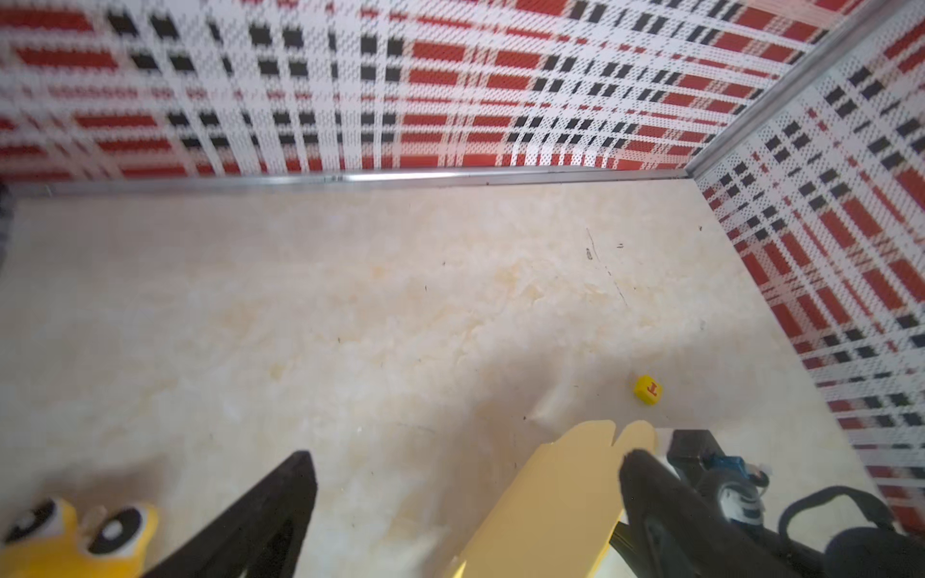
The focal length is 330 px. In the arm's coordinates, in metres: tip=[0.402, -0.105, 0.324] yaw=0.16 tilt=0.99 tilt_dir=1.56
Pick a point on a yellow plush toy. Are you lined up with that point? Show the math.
Yellow plush toy: at (88, 548)
Where the gripper would land if lowered straight down: (391, 477)
Offset right in the image ~ -0.217 m
Offset up in the image ~ -0.041 m
Image right, in the arm's axes = (cos(yaw), sin(yaw)) = (cos(0.16), sin(0.16)) = (0.987, 0.159)
Image up, in the arm's axes = (-sin(yaw), cos(yaw)) = (-0.159, 0.987)
Move = offset right * image right + offset up * image up = -0.217 * (0.987, 0.159) + (-0.041) * (-0.159, 0.987) = (-0.208, -0.075) m
New position = tip + move = (0.402, -0.105) + (-0.208, -0.075) = (0.194, -0.180) m
Length of the move = sqrt((-0.208)**2 + (-0.075)**2) = 0.221 m
Lined up (within 0.02 m)? 0.221 >= 0.02, so no
